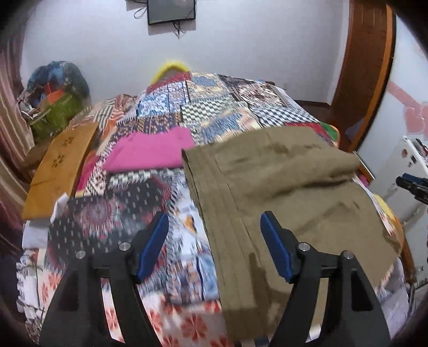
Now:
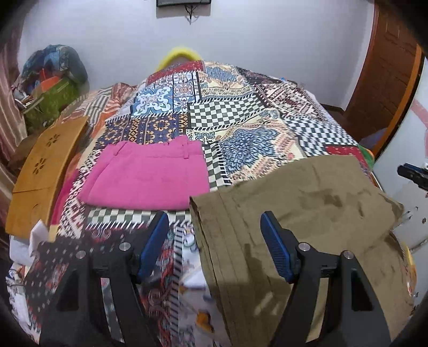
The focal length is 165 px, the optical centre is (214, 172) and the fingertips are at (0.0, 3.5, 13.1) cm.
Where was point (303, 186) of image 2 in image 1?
[258, 143]
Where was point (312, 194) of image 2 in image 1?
[266, 147]
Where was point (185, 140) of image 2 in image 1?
[179, 128]
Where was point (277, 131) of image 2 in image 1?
[242, 115]
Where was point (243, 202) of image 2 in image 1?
[214, 151]
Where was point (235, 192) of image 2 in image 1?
[210, 148]
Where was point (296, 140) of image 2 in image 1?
[256, 119]
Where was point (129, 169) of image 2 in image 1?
[140, 148]
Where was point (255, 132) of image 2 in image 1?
[227, 117]
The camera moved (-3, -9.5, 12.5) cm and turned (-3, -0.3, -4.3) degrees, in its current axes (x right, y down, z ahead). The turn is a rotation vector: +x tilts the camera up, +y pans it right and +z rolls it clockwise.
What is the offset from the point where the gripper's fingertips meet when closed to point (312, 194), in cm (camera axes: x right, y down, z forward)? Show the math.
Match in image 1: (266, 147)
Lens distortion: too large to triangulate
Estimated depth ~ 20.2 cm
Right of the camera ~ 13.9 cm
Down from the camera ~ 3.1 cm
From the fingertips = (right, down, depth) - fingertips = (13.9, 3.1, 20.2) - (0.0, 3.5, 13.1) = (13.9, -0.4, 7.1) cm
Between the fingers? no
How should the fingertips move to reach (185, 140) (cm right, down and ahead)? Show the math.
Match in image 1: (179, 128)
Lens distortion: too large to triangulate
Estimated depth ~ 34.2 cm
Right of the camera ~ -6.2 cm
Down from the camera ~ -6.8 cm
From the fingertips = (right, down, depth) - fingertips = (-6.2, -6.8, 34.2) - (0.0, 3.5, 13.1) = (-6.2, -10.3, 21.1) cm
Between the fingers? no
